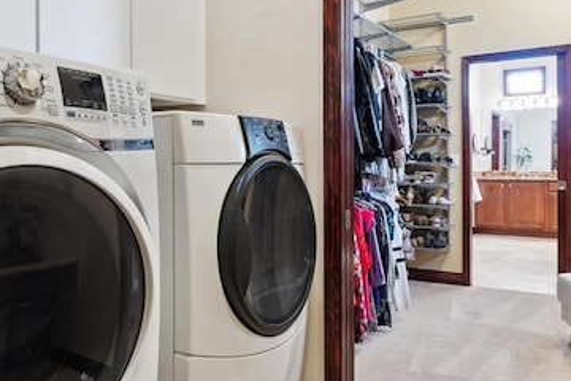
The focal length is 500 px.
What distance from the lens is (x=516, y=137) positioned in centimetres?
899

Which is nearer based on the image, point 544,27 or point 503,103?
point 544,27

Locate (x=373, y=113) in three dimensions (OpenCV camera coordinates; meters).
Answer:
(0.49, -0.44, 2.94)

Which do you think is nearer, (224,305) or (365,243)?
(224,305)

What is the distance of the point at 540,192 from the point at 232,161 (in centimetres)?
720

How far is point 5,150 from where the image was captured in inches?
29.2

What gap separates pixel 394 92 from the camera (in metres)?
3.29

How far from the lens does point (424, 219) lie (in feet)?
15.0

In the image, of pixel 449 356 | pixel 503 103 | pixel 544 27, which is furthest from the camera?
pixel 503 103

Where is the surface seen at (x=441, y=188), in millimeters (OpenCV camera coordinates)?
(1330, -24, 4553)

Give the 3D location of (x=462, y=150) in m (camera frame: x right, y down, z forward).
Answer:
(1.52, -0.36, 4.62)

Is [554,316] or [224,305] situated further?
[554,316]

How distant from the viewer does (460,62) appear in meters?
4.59

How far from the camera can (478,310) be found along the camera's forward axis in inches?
149

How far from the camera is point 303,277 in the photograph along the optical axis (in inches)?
64.1

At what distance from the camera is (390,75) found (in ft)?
10.9

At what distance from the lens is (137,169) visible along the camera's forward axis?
997 millimetres

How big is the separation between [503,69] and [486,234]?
2.73 metres

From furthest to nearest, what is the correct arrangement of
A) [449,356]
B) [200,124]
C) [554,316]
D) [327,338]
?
1. [554,316]
2. [449,356]
3. [327,338]
4. [200,124]

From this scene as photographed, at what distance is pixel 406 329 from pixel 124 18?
259cm

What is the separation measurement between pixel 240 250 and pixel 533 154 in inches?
340

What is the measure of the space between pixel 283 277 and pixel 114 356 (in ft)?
2.22

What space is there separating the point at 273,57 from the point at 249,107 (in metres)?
0.20
